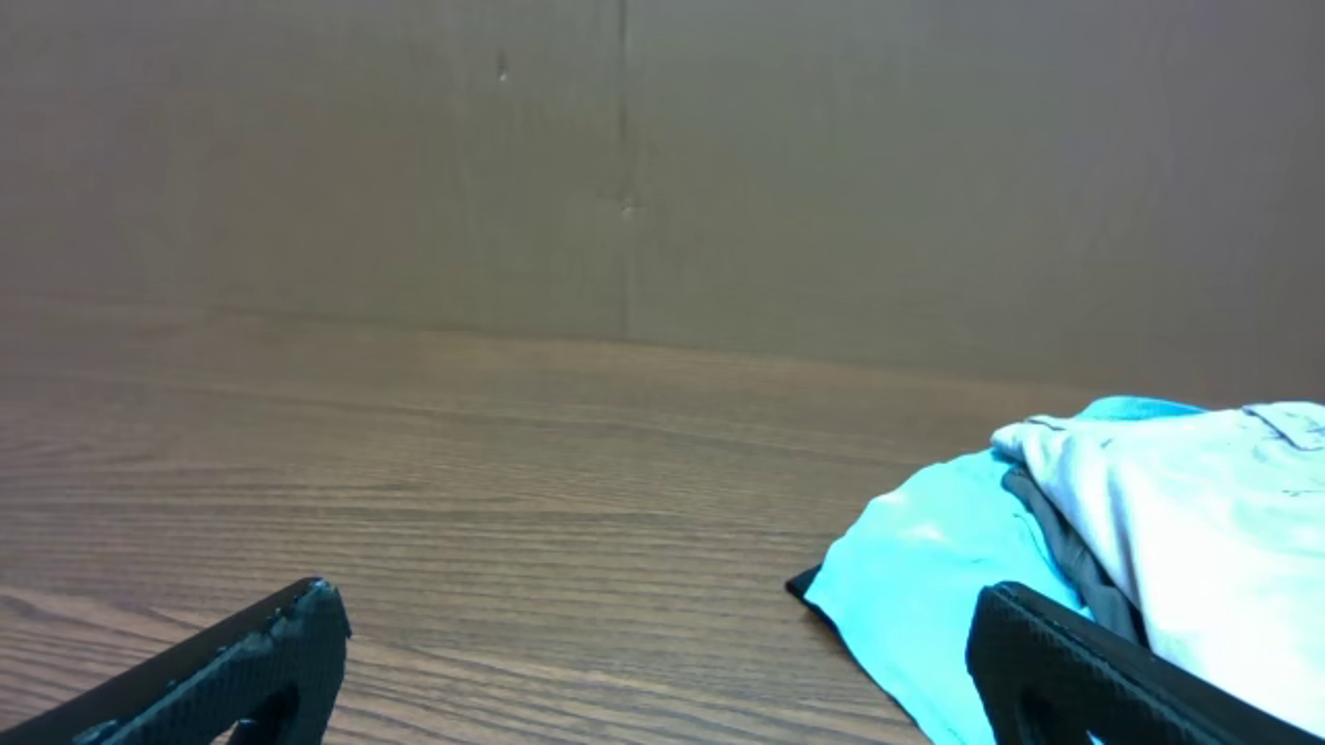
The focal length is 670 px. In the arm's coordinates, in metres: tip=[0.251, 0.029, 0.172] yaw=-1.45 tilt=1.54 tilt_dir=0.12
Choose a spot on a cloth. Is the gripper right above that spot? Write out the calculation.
Cloth: at (945, 539)
Spot straight below the gripper: below the picture
Offset right in the picture ≈ 0.162 m
Offset up in the picture ≈ 0.221 m
Picture right, in the arm's axes = (cos(yaw), sin(yaw)) = (cos(-1.45), sin(-1.45)) = (0.121, -0.993)
Picture up, in the arm's axes = (-sin(yaw), cos(yaw)) = (0.993, 0.121)
Move = offset right × picture right + offset up × picture up = 0.162 × (0.121, -0.993) + 0.221 × (0.993, 0.121) = (0.239, -0.134) m
Target = tip + move = (0.251, 0.029) + (0.239, -0.134) = (0.490, -0.105) m
Length of the move = √(0.239² + (-0.134)²) = 0.274 m
Lined up (within 0.02 m)? 0.274 ≥ 0.02, so no
